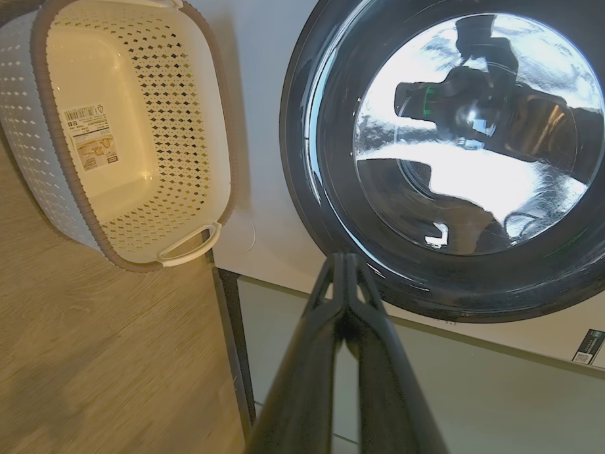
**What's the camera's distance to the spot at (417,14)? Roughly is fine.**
36 cm

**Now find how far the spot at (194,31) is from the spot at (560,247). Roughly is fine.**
54 cm

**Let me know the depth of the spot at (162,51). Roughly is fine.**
45 cm

